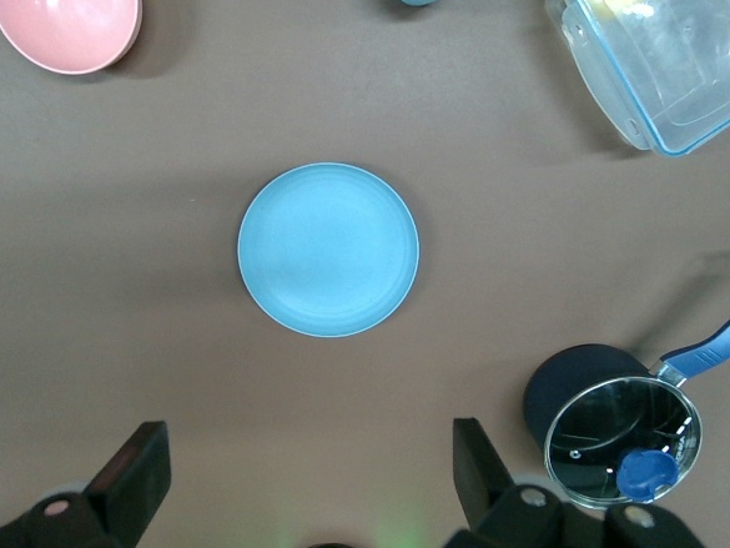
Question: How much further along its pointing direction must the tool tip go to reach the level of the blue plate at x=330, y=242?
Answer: Around 39.4 cm.

